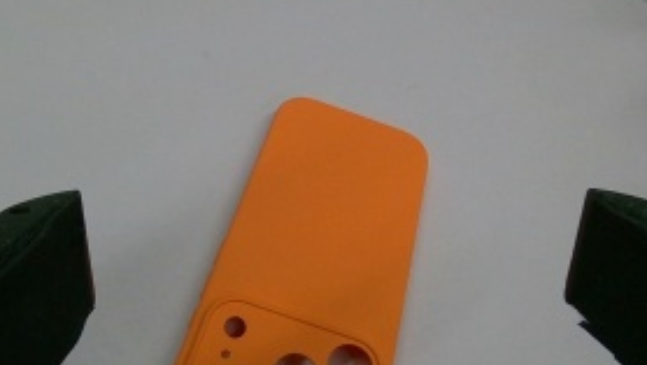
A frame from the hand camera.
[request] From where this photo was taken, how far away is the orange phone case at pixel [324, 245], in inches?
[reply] 7.9 in.
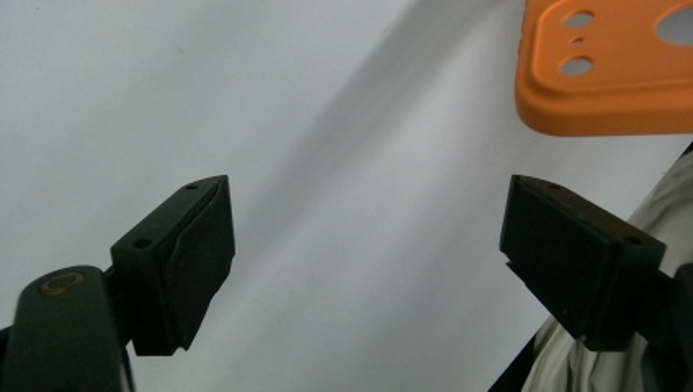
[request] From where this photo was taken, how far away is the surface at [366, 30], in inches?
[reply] 7.8 in.
